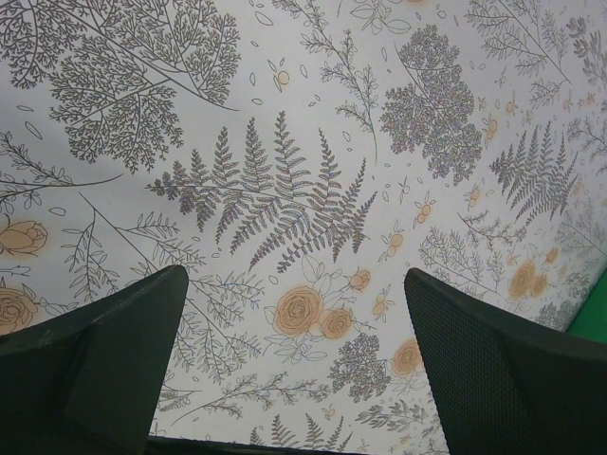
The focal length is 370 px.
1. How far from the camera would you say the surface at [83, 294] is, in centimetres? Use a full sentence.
Looking through the camera, the surface at [83, 294] is about 19.9 centimetres away.
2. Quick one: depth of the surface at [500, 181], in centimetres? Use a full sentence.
The camera sees the surface at [500, 181] at a depth of 34.3 centimetres.
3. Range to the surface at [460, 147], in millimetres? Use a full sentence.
The surface at [460, 147] has a depth from the camera of 305 millimetres.
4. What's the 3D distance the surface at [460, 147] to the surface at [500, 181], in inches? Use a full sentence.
The surface at [460, 147] and the surface at [500, 181] are 2.8 inches apart.
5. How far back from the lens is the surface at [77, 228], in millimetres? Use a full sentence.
From the viewpoint of this photo, the surface at [77, 228] is 188 millimetres away.
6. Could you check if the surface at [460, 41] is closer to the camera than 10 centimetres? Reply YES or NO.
NO.
